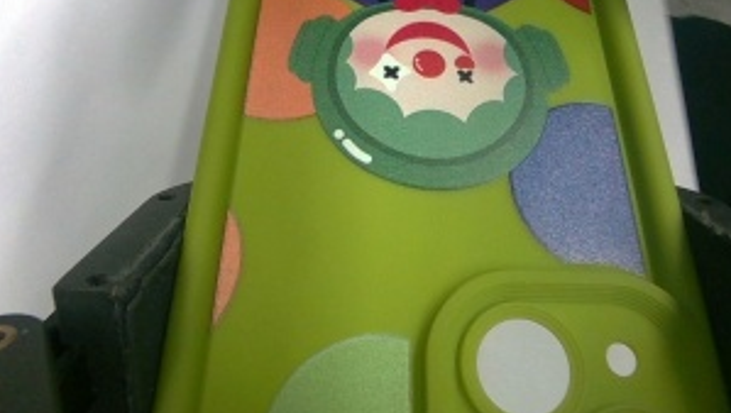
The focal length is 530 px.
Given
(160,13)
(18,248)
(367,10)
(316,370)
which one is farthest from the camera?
(160,13)

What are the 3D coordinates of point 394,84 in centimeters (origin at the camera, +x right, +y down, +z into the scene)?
(0.5, -2.0, 8.4)

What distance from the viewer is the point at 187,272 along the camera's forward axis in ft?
0.231

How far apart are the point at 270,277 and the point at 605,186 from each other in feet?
0.167

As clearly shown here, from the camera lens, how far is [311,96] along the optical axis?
83 mm

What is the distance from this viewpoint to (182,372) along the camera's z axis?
6.5 centimetres

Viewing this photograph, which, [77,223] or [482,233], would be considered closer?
[482,233]

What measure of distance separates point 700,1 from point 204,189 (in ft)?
4.592

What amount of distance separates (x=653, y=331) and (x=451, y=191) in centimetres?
3.2

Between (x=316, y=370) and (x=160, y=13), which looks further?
(x=160, y=13)

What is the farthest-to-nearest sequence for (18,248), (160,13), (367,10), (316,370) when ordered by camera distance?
(160,13) > (18,248) > (367,10) > (316,370)

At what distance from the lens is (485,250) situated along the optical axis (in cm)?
7.4

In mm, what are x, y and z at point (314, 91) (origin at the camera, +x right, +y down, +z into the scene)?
(-8, -18, 84)

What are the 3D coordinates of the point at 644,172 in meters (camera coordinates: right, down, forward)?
(0.042, -0.005, 0.078)

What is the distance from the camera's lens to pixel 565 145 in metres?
0.081

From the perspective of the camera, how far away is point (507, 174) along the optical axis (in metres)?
0.079

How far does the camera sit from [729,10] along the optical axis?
114.1cm

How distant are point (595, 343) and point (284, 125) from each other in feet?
0.174

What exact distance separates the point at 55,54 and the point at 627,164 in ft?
0.625

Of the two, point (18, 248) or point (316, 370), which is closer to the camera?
point (316, 370)

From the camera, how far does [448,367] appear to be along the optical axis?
0.066 m

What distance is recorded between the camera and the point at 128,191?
171 mm

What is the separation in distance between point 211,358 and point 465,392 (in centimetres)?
3.2
